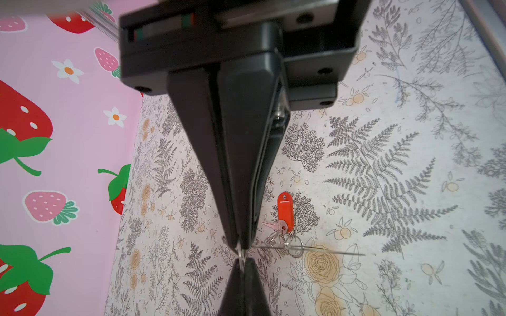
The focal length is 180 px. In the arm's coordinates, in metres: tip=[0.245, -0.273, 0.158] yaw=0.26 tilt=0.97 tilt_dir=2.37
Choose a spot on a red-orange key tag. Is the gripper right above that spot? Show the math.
Red-orange key tag: at (285, 209)
Spot straight below the gripper: (319, 245)
Gap right in the picture: about -0.038 m
Gap up in the picture: about 0.041 m
Picture right, in the arm's axes = (cos(yaw), sin(yaw)) = (cos(0.26), sin(0.26)) = (0.966, 0.257)
Picture up, in the arm's axes = (-sin(yaw), cos(yaw)) = (-0.257, 0.966)
Move = gap right * picture right + gap up * picture up = -0.038 * (0.966, 0.257) + 0.041 * (-0.257, 0.966) = (-0.047, 0.030) m
New position = tip + move = (0.245, -0.273) + (-0.047, 0.030) = (0.198, -0.243) m
Distance to move = sqrt((-0.047)^2 + 0.030^2) = 0.056 m
Lined up (within 0.02 m)? 0.056 >= 0.02, so no
